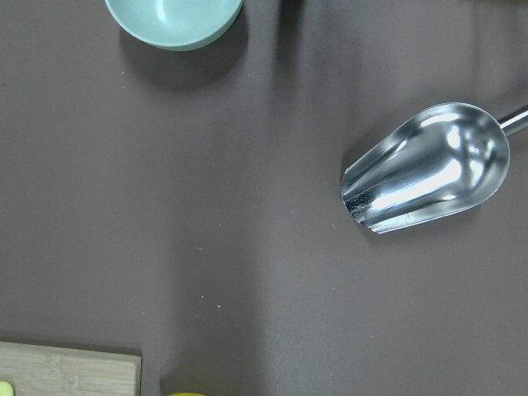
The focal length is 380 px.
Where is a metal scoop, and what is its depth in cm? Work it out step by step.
Position in the image: (444, 161)
Edges: (421, 112), (454, 212)
Size in pixels = sqrt((454 - 421)^2 + (212 - 112)^2) = 105 px
Actual size ≈ 9.8 cm
Depth = focal length * actual size / size in pixels = 380 * 9.8 / 105 = 35.5 cm
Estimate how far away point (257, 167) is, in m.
0.389
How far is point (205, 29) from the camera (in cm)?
38.9
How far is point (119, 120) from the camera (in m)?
0.399
